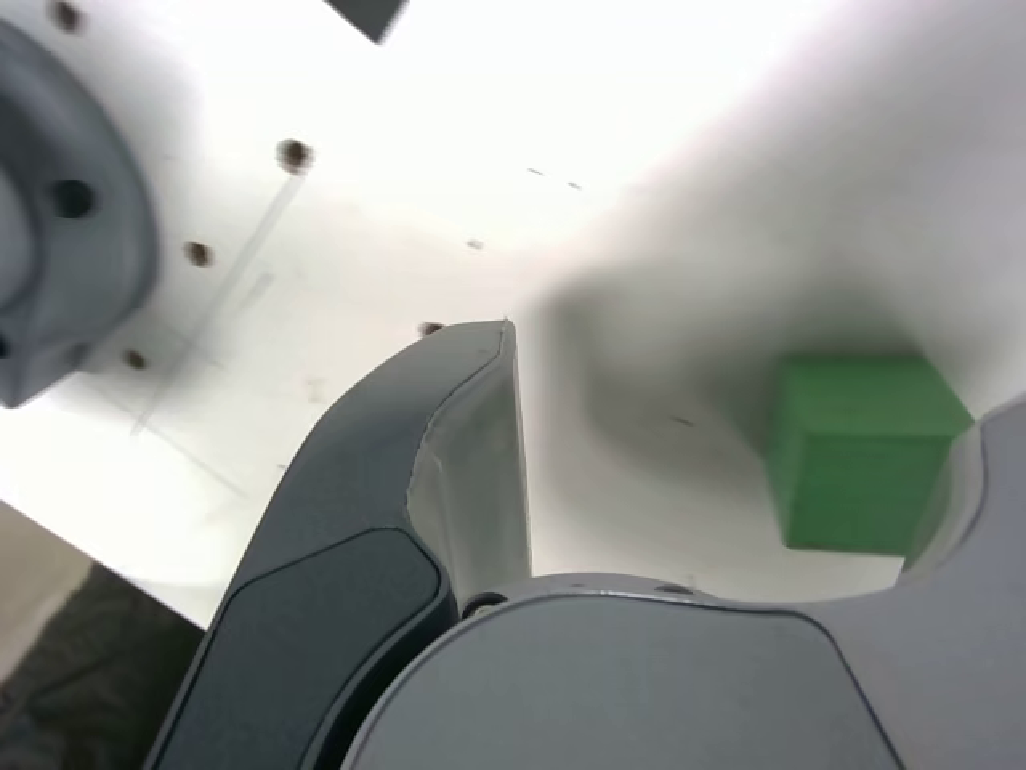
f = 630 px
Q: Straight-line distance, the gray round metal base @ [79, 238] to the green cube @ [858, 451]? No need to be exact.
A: 23cm
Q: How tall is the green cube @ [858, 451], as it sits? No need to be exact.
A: 4cm
